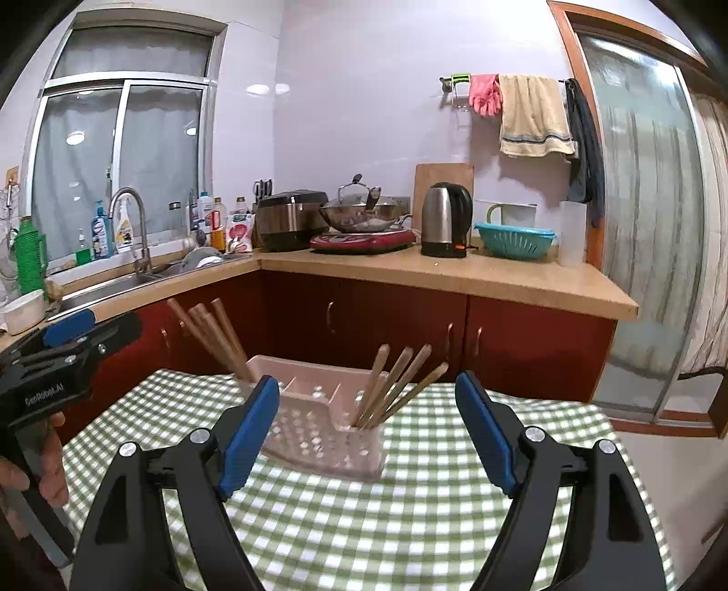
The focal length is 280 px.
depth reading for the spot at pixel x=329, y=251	94 cm
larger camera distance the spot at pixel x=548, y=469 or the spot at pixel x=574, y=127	the spot at pixel x=574, y=127
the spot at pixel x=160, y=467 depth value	6 cm
